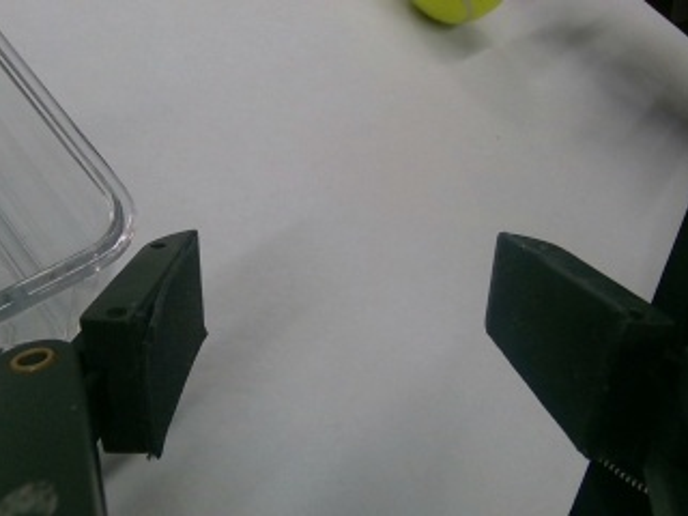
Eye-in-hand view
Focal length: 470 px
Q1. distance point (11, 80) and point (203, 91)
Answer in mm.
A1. 70

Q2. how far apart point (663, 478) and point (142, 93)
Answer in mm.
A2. 189

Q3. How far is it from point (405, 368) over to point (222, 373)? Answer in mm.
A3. 66

